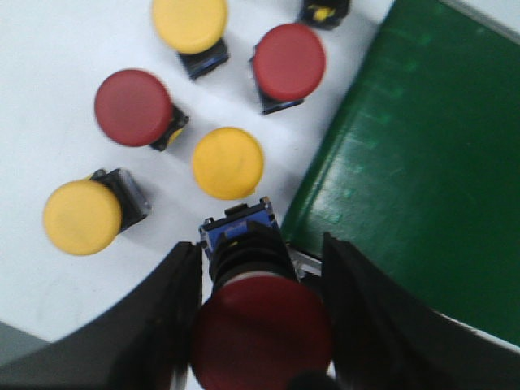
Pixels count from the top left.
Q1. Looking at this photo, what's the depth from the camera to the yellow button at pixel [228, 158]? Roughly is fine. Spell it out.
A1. twenty-one centimetres

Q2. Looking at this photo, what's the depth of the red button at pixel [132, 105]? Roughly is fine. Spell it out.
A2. twenty centimetres

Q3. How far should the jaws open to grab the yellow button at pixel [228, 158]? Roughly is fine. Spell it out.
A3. four centimetres

